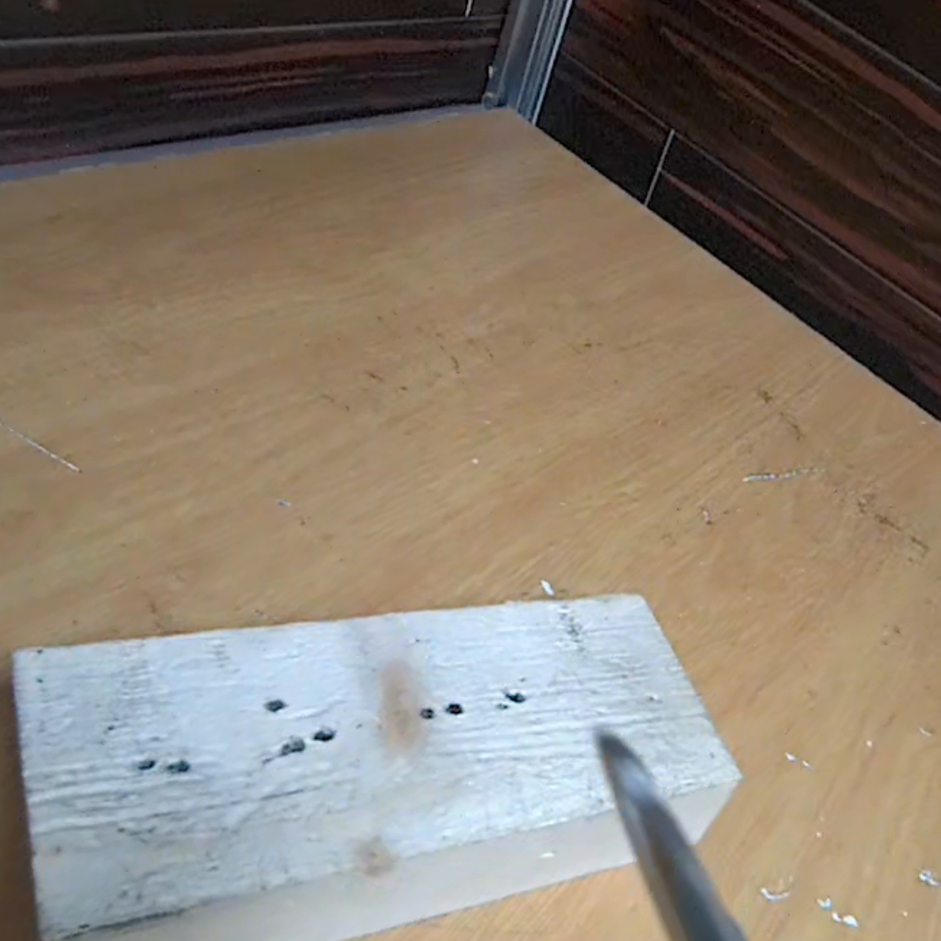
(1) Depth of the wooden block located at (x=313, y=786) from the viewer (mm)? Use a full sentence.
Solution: Looking through the camera, the wooden block located at (x=313, y=786) is about 255 millimetres away.
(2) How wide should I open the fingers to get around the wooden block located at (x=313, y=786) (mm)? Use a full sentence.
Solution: To fit around the wooden block located at (x=313, y=786), the fingers should spread 85 millimetres.
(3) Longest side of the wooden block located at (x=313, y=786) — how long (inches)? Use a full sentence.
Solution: Measured along its longest side, the wooden block located at (x=313, y=786) is about 7.8 inches.
